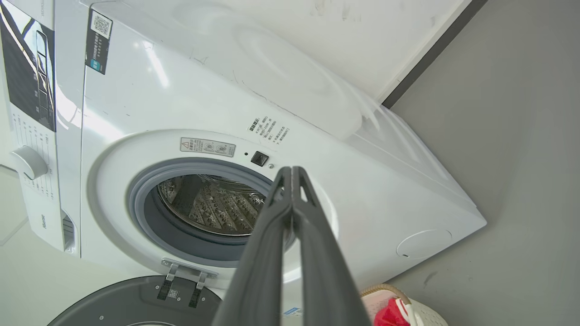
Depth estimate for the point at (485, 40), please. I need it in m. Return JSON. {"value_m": 0.630}
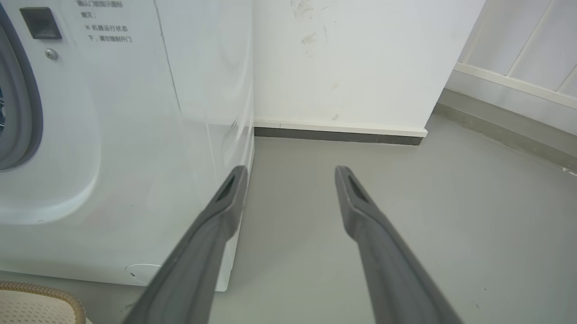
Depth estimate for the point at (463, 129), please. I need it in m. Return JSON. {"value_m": 1.058}
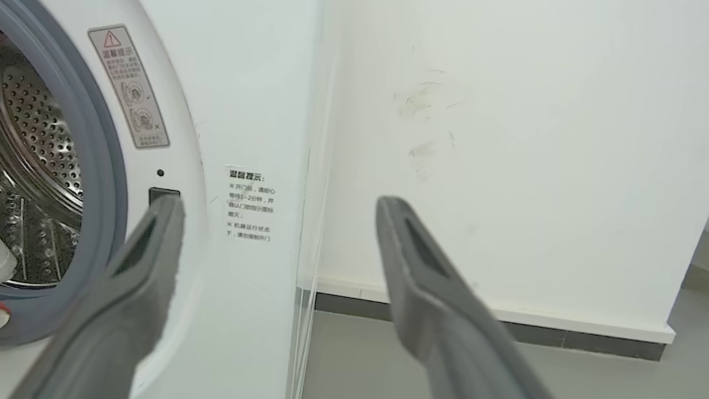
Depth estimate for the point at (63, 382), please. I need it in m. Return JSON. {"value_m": 0.064}
